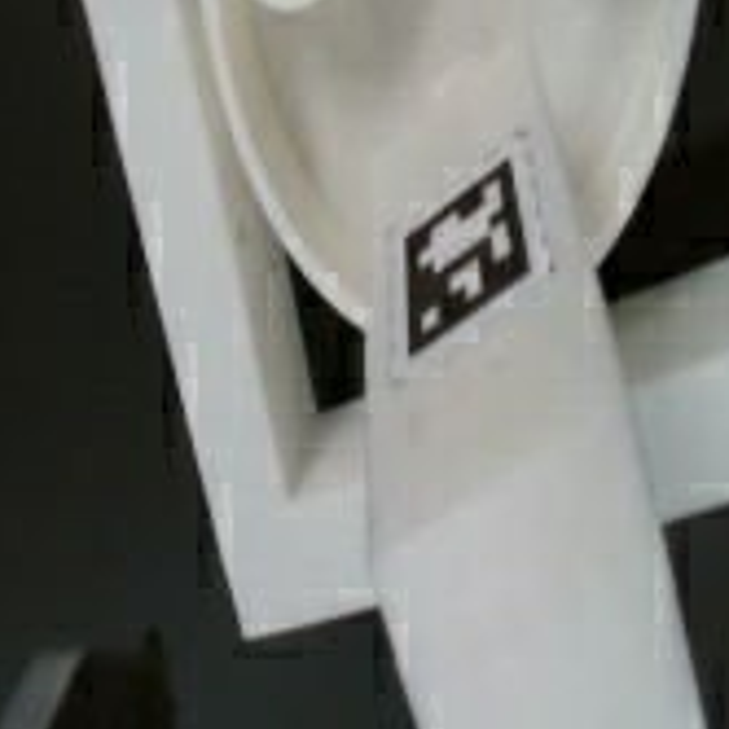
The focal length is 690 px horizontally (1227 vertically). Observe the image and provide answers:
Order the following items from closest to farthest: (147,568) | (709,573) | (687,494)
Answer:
(687,494)
(709,573)
(147,568)

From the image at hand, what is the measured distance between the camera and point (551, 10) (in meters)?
0.15

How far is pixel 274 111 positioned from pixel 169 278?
1.32 inches

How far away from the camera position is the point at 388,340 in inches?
4.36

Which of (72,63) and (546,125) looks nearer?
(546,125)

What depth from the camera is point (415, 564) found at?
0.09 meters

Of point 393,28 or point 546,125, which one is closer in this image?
point 546,125

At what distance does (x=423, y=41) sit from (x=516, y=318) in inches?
2.99

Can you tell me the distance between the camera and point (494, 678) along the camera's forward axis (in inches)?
3.64

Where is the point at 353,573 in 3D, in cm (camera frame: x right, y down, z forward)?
(-0.3, 2.9, 17.3)

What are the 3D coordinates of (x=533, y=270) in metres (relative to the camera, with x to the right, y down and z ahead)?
(0.025, -0.008, 0.100)

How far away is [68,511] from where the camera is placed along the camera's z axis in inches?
8.73

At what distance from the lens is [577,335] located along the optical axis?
0.09 meters

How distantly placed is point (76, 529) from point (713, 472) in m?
0.18

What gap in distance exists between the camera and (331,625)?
8.42 inches

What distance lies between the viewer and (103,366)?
0.21 meters

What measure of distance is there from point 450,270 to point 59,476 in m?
0.15

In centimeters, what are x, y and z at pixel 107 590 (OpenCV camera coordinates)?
(-8.0, 4.0, 22.6)

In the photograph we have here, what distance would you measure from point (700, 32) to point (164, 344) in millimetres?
149

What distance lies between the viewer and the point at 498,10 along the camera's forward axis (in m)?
0.16

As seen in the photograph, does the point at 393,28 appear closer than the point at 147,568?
Yes

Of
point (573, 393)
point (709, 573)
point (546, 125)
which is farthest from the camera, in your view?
point (709, 573)
